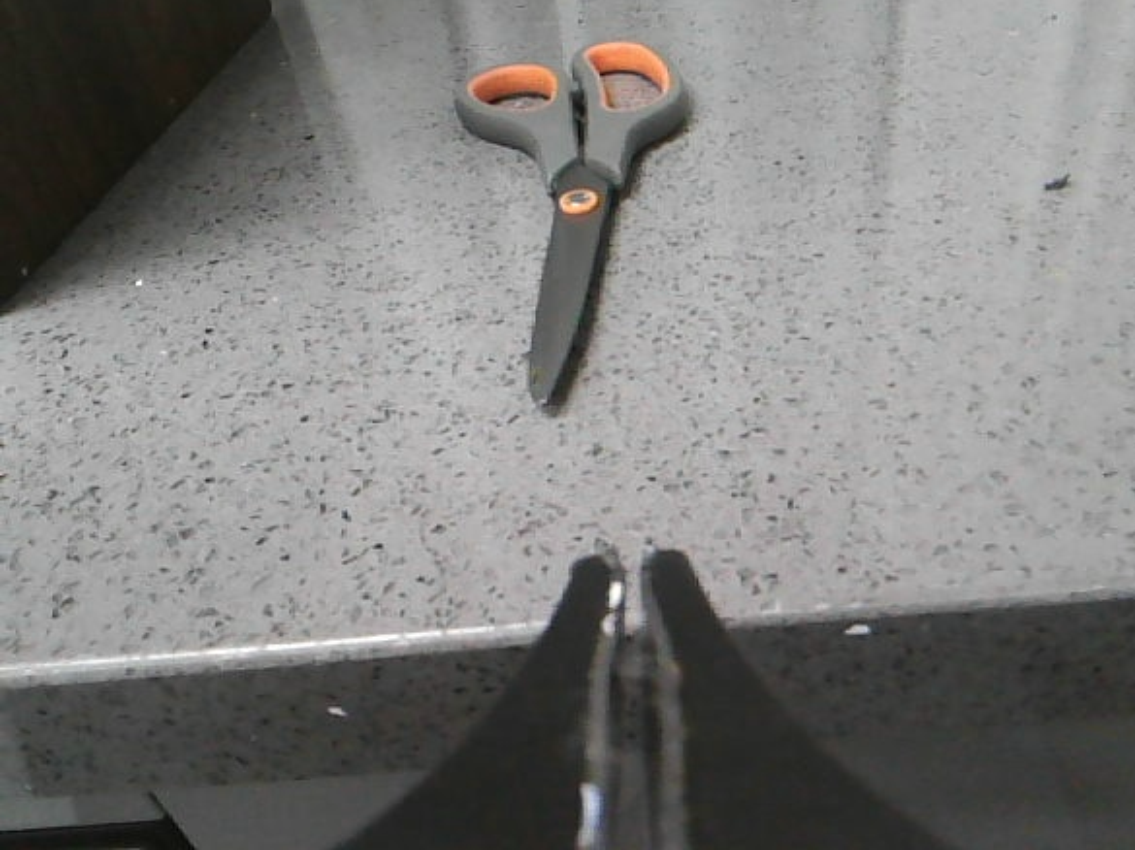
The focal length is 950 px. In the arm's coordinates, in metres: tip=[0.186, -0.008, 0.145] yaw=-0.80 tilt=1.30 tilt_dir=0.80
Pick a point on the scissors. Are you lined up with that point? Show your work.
Scissors: pixel (573, 173)
Spot straight below the gripper: (662, 786)
Offset right in the image ≈ -0.017 m
Offset up in the image ≈ 0.184 m
Image right, in the arm's axes = (cos(yaw), sin(yaw)) = (cos(-0.80), sin(-0.80)) = (0.697, -0.717)
Image up, in the arm's axes = (-sin(yaw), cos(yaw)) = (0.717, 0.697)
Move = offset right × image right + offset up × image up = -0.017 × (0.697, -0.717) + 0.184 × (0.717, 0.697) = (0.120, 0.140) m
Target = tip + move = (0.186, -0.008) + (0.120, 0.140) = (0.306, 0.132) m
Distance to move = √(0.120² + 0.140²) = 0.184 m
Lined up (within 0.02 m)? 0.184 ≥ 0.02, so no
